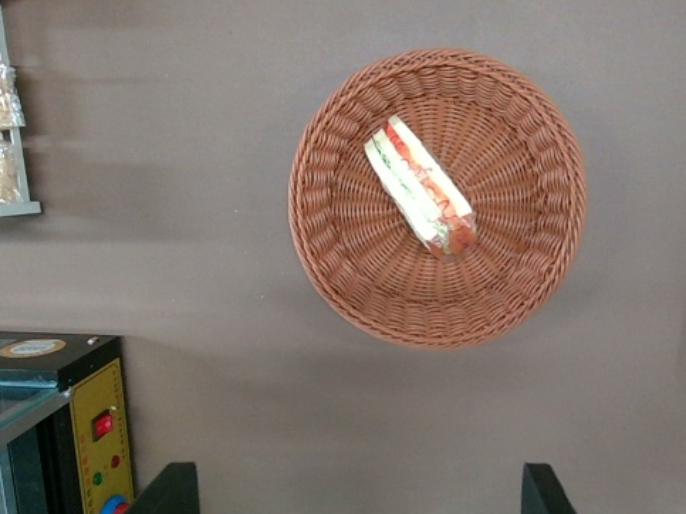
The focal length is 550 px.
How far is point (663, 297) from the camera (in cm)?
61.5
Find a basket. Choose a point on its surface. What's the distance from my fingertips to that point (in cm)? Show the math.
Where the fingertips would meet: pixel (364, 472), depth ≈ 16.3 cm
Basket: pixel (517, 252), depth ≈ 59.5 cm
Forward = object depth − fingertip depth = 59.5 − 16.3 = 43.2 cm
Right of the fingertips ≈ 13.3 cm
Down from the fingertips ≈ -10.0 cm
Total distance = √(forward² + right² + down²) = √(43.2² + 13.3² + (-10.0)²) = 46.3 cm
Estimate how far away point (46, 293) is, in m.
0.637
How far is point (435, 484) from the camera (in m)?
0.676
